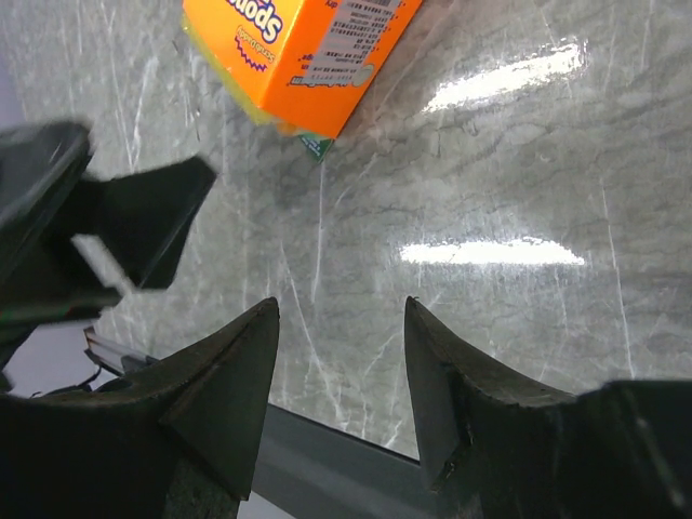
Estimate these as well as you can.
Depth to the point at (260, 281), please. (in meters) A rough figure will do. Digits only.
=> 0.34
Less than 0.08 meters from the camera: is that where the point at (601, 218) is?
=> No.
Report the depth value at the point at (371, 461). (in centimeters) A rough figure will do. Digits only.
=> 30
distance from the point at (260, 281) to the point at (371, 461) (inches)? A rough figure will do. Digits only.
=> 6
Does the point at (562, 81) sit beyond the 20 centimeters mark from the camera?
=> No.
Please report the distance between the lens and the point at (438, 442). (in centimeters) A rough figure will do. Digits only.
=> 9
